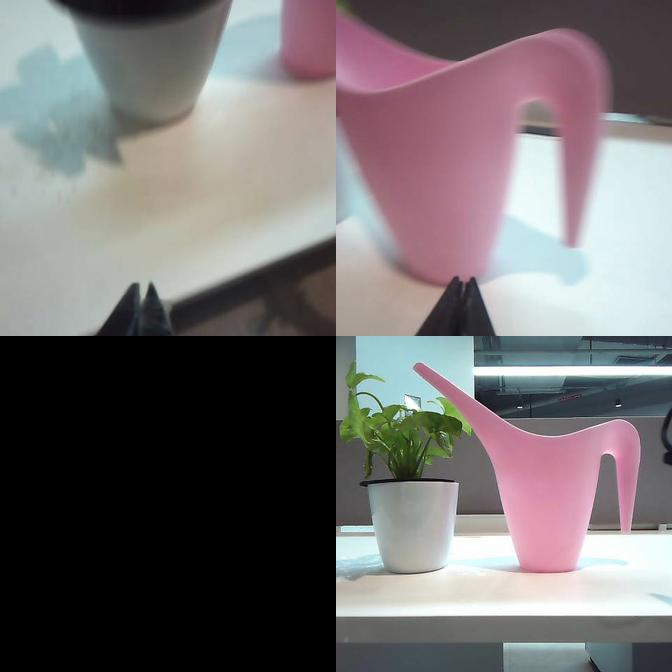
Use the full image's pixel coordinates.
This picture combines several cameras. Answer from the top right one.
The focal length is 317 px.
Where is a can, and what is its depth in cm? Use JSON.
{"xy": [442, 183], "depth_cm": 21.9}
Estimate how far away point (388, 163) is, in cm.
21.4
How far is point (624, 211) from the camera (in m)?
0.389
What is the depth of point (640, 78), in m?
0.635
